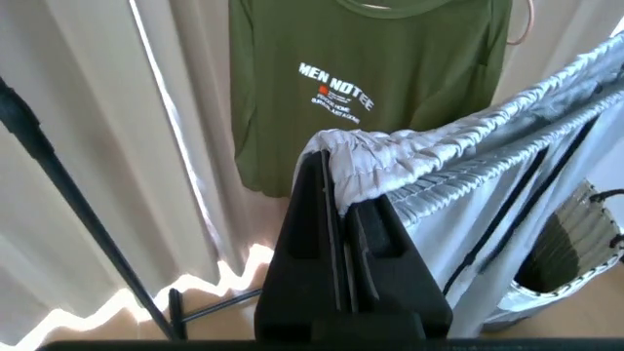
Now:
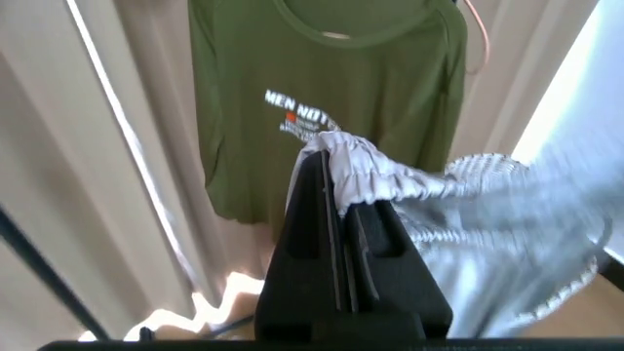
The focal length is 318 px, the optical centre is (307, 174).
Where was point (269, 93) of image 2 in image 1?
[303, 65]
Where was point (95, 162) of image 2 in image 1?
[134, 129]
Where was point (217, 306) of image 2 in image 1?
[240, 274]
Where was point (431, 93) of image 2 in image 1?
[469, 64]
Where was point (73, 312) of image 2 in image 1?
[116, 268]
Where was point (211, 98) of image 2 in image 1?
[245, 70]
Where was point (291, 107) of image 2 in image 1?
[324, 80]
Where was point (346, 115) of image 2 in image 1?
[380, 88]
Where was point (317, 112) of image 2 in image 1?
[350, 85]
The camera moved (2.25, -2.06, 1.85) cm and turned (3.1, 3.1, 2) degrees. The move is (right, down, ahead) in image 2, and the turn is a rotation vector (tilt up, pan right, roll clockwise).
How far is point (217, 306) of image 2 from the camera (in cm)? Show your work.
Match in image 1: (240, 274)
Lens distortion: small
Corrected for the turn = (240, 274) rotated by (-3.1, -3.1, -2) degrees = (224, 297)
Disparity in y = 297 - 306 = -9 px, too small to triangulate
Depth by eye ≈ 101.9 cm
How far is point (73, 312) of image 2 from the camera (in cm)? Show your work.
Match in image 1: (116, 268)
Lens distortion: small
Corrected for the turn = (116, 268) rotated by (-3.1, -3.1, -2) degrees = (92, 298)
Disparity in x = 92 - 73 = 19 px
Pixels from centre = 92 - 307 = -215 px
Depth = (focal length * move right - pixels from centre * move ahead) / disparity = (318 * 2.25 - (-215) * 1.85) / 19 = (715.5 - (-397.75)) / 19 = 1113.25 / 19 = 58.6 cm
